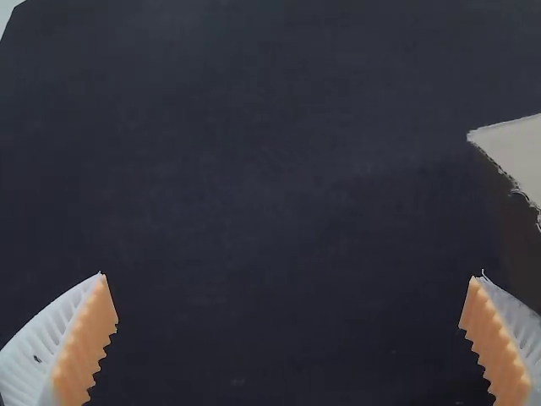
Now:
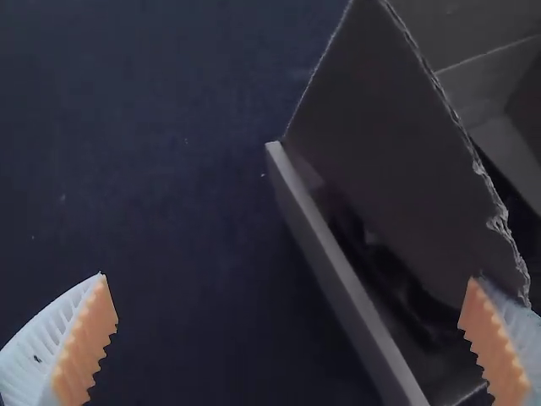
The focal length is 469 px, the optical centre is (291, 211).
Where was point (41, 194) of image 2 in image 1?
[211, 363]
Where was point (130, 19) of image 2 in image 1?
[327, 158]
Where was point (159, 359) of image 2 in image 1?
out of view
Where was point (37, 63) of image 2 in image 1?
[201, 178]
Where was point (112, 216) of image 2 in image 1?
out of view
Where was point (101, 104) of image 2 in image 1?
[294, 274]
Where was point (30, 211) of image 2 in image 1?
[193, 377]
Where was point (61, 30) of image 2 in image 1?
[233, 140]
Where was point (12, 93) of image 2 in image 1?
[165, 208]
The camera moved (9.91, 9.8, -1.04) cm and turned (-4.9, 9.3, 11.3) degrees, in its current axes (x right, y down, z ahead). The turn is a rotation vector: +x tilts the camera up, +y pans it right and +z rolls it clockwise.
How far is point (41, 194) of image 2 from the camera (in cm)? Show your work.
Match in image 1: (211, 363)
Lens distortion: too large to triangulate
Depth by eye ≈ 28.8 cm
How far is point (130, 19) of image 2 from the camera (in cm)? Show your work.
Match in image 1: (327, 158)
Lens distortion: too large to triangulate
Depth by eye ≈ 34.7 cm
